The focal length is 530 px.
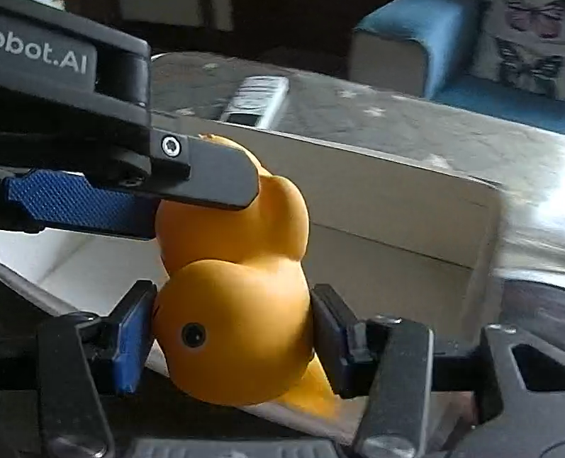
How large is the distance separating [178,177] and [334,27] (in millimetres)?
2267

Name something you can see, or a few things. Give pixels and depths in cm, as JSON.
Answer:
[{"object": "remote control", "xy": [254, 100], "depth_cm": 51.5}]

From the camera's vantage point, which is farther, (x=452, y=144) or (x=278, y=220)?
(x=452, y=144)

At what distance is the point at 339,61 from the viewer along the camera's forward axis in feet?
7.130

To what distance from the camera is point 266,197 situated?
144 millimetres

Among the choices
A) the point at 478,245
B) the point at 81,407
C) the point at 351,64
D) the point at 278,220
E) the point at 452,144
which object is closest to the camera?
the point at 81,407

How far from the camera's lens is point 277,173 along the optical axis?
14.65 inches

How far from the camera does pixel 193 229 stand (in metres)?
0.138

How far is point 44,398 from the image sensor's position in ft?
0.221

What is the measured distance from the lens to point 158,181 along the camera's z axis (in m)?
0.124

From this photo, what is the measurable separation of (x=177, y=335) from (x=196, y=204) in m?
0.037

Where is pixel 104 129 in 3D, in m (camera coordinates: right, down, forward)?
(-0.034, -0.019, 0.096)

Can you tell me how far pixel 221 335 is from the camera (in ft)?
0.387

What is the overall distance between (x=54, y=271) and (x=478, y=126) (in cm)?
40.4

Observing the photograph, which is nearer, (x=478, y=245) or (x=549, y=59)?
(x=478, y=245)

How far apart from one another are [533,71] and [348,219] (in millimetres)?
1208

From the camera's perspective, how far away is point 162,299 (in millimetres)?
123

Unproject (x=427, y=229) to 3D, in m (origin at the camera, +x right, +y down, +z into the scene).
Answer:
(0.096, 0.002, 0.339)
